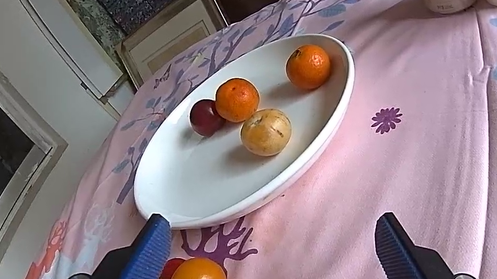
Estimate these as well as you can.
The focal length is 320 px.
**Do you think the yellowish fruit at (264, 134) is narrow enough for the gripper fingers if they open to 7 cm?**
yes

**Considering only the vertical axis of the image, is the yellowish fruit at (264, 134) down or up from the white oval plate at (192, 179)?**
up

